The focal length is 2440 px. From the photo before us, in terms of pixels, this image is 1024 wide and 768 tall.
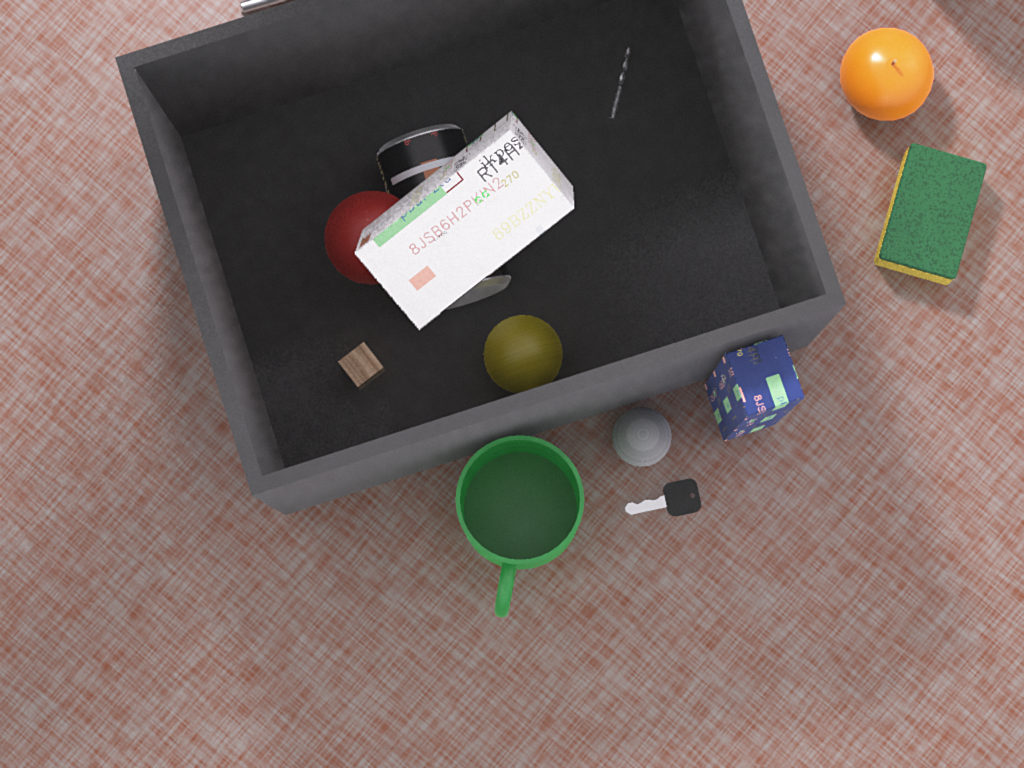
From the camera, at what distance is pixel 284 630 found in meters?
1.763

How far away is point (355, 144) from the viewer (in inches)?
70.84

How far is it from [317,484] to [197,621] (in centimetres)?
20.3

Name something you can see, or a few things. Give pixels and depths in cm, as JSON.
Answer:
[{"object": "sponge", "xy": [930, 214], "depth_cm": 176.1}, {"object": "block", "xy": [361, 366], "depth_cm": 175.8}]

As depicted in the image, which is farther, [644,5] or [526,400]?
[644,5]

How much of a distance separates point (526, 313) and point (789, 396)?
0.876 feet

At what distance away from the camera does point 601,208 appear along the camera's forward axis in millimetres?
1793

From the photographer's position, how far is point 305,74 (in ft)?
5.706

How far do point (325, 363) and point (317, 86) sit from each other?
0.203 m

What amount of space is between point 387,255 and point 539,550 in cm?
27.5

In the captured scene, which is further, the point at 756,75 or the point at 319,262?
the point at 319,262

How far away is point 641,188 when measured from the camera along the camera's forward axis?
1795 mm

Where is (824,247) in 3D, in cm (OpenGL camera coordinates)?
(20.1, 8.8, -156.9)

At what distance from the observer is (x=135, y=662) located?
176.2cm

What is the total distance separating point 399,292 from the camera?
1.619 meters

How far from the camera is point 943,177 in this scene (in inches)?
69.46

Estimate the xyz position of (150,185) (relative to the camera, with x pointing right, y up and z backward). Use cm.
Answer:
(-26.7, 14.7, -180.0)
